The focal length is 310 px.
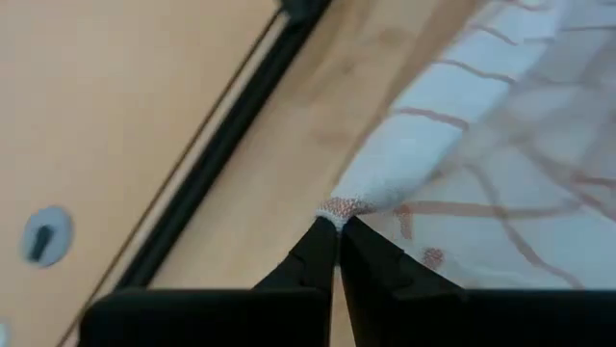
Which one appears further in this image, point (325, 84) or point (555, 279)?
point (325, 84)

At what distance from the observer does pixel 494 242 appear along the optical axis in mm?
239

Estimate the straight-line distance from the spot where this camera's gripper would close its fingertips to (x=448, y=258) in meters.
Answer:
0.172

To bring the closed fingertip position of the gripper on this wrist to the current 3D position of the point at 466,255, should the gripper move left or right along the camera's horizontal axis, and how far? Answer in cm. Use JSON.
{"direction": "right", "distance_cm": 11.1}

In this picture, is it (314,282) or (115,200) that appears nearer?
(314,282)

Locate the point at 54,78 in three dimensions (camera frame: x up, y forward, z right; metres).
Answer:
(0.134, 0.420, -0.350)

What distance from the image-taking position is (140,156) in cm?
37.5

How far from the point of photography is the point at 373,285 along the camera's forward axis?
68mm

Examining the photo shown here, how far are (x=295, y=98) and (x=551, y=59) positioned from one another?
0.729 ft

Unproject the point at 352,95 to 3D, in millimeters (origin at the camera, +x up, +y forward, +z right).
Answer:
(75, 289, 39)

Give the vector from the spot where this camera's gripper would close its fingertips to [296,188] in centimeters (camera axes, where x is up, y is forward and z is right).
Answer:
(0.9, 17.2, -2.3)

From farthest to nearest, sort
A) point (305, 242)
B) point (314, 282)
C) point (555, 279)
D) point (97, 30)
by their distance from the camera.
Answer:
point (97, 30) > point (555, 279) > point (305, 242) > point (314, 282)

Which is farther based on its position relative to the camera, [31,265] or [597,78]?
[31,265]

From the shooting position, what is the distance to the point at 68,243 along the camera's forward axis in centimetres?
38.0

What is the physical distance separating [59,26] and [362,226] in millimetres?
537

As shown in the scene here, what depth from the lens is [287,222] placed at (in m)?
0.278

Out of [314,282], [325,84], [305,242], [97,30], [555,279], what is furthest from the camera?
[97,30]

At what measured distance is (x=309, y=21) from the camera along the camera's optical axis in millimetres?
318

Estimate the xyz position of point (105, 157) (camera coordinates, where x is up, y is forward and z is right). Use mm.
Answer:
(24, 390, -259)

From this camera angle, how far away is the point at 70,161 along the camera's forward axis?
40.2 centimetres

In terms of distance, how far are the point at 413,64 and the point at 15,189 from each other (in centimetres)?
52.3

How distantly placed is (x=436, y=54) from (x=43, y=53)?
507 mm

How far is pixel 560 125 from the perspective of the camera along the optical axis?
0.247 metres

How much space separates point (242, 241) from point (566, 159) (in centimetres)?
27.4

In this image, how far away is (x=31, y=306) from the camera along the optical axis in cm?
37.3

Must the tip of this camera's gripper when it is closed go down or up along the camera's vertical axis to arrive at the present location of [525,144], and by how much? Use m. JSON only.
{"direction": "up", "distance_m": 0.046}

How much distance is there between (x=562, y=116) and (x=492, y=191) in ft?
0.273
